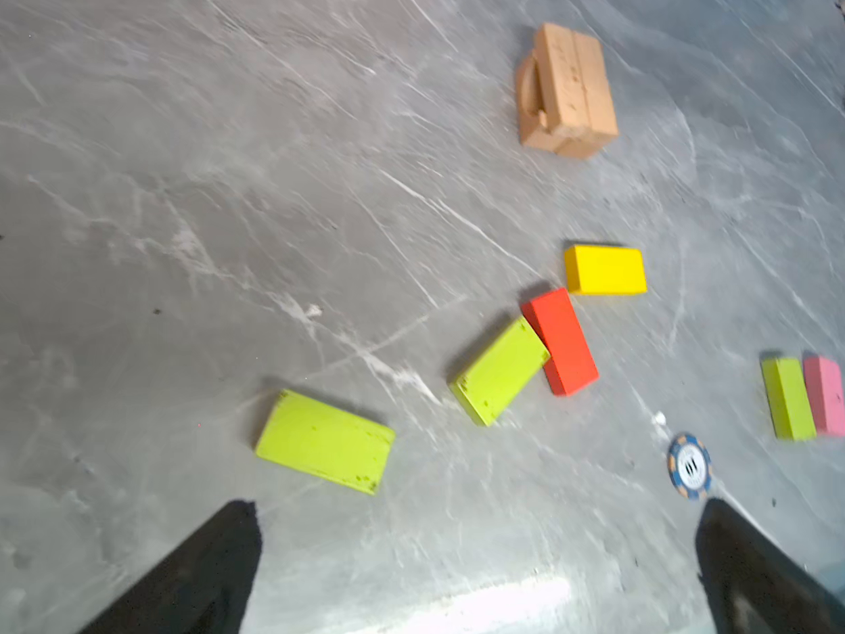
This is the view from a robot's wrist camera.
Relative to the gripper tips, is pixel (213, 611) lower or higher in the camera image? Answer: Pixel (213, 611) is lower in the camera image.
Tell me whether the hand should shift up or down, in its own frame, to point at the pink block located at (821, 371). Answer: In the gripper's own frame, the vertical direction toward the pink block located at (821, 371) is down.
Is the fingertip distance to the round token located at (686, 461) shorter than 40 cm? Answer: Yes.
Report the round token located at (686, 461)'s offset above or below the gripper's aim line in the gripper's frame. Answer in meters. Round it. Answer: The up/down offset of the round token located at (686, 461) from the tool axis, in the gripper's own frame, is 0.18 m down.
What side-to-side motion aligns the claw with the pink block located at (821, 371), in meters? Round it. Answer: Just about 0.30 m right.
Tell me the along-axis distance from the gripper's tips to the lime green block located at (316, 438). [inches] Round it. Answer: Roughly 4 in.
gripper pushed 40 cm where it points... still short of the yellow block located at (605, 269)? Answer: No.
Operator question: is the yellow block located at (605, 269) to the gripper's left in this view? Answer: No.
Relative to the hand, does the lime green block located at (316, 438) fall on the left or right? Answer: That's left.
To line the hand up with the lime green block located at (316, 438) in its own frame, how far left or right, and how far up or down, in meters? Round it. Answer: The gripper should go 0.08 m left and 0.08 m down.
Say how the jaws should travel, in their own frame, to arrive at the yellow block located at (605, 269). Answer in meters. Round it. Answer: The TCP reaches the yellow block located at (605, 269) after a tool-frame translation of 0.09 m right, 0.06 m down and 0.23 m forward.
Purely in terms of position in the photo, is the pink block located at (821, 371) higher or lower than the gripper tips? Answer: In the photo, the pink block located at (821, 371) appears higher than the gripper tips.
